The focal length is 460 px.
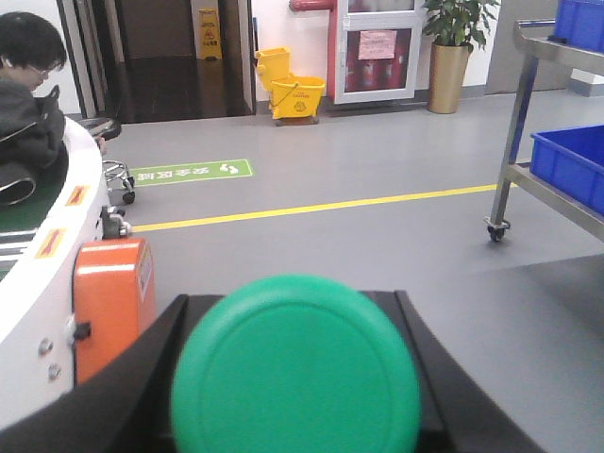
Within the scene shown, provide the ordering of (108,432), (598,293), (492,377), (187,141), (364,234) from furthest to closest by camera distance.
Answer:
1. (187,141)
2. (364,234)
3. (598,293)
4. (492,377)
5. (108,432)

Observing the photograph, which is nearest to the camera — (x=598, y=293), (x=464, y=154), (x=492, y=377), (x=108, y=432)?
(x=108, y=432)

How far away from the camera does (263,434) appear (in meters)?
0.07

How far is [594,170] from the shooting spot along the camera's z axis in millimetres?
1577

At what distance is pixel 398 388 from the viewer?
7.6 centimetres

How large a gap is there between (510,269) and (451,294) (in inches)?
13.27

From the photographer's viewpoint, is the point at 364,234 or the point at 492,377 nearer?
the point at 492,377

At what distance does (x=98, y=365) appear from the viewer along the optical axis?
2.102 feet

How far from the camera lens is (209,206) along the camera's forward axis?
98.88 inches

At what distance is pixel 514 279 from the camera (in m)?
1.92

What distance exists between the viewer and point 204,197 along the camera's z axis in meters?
2.60

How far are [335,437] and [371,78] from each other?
393.8 centimetres

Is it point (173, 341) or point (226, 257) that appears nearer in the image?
point (173, 341)

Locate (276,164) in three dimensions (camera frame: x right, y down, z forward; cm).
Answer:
(-8.3, -27.4, 300.6)

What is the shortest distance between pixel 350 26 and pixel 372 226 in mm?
1903

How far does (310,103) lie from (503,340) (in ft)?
8.01

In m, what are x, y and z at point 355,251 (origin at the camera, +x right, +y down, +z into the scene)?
(0.296, 0.201, 2.109)

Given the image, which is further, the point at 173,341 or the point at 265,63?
the point at 265,63

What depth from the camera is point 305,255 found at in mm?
2090

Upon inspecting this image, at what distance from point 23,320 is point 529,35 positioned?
1.91m

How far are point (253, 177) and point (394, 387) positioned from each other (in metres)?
2.77

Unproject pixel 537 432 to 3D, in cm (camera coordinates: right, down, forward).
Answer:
(68.9, 62.8, 130.6)

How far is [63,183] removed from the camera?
902 millimetres
